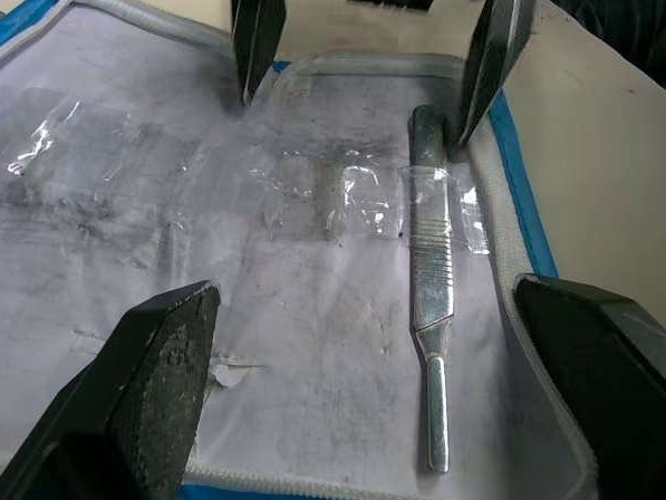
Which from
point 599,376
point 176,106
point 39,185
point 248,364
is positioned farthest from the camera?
point 176,106

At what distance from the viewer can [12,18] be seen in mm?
152

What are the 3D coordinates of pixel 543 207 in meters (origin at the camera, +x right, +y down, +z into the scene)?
(0.063, -0.013, 0.129)

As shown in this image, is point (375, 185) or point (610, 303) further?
point (375, 185)

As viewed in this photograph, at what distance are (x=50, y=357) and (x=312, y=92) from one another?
0.120 meters

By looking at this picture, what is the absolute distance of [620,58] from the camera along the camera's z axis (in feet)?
0.644

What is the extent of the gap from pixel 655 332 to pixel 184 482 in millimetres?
81

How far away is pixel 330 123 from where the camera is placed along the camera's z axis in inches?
5.79

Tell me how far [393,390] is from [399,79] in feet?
0.407

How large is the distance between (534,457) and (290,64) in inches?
6.23

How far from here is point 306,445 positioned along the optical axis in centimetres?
8.0

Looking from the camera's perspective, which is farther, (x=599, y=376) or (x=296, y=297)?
(x=296, y=297)

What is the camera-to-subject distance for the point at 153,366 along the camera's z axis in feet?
0.208

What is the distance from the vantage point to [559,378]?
0.083 m

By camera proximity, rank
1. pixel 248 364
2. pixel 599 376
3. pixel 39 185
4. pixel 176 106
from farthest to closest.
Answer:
pixel 176 106 → pixel 39 185 → pixel 248 364 → pixel 599 376

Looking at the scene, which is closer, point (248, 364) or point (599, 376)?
point (599, 376)

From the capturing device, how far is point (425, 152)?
5.39 inches

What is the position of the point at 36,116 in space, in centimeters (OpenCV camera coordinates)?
(-8.9, -4.0, 12.7)

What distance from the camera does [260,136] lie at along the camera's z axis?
14.1 centimetres

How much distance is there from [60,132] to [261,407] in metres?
0.101

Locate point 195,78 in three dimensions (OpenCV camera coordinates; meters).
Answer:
(-0.050, -0.062, 0.157)

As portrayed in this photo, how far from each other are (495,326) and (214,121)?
10.6cm

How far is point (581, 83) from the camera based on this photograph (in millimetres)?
179
